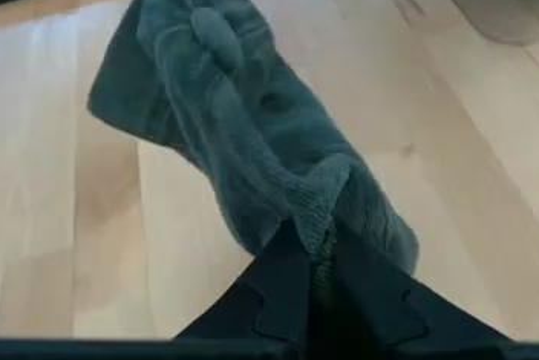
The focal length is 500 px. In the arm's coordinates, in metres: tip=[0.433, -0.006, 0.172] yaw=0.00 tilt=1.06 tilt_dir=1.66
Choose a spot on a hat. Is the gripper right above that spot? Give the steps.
Hat: pixel (302, 222)
Where the gripper would land: (313, 239)
Offset right in the picture: about -0.001 m
Offset up in the picture: about -0.003 m
Picture right, in the arm's axes = (cos(yaw), sin(yaw)) = (cos(0.00), sin(0.00)) = (1.000, 0.000)
Picture up, in the arm's axes = (-sin(yaw), cos(yaw)) = (0.000, 1.000)
Move = offset right * picture right + offset up * picture up = -0.001 * (1.000, 0.000) + (-0.003) * (0.000, 1.000) = (-0.001, -0.003) m
New position = tip + move = (0.433, -0.006) + (-0.001, -0.003) = (0.432, -0.009) m
Distance to move = sqrt((-0.001)^2 + (-0.003)^2) = 0.003 m
Lined up (within 0.02 m)? 0.003 < 0.02, so yes
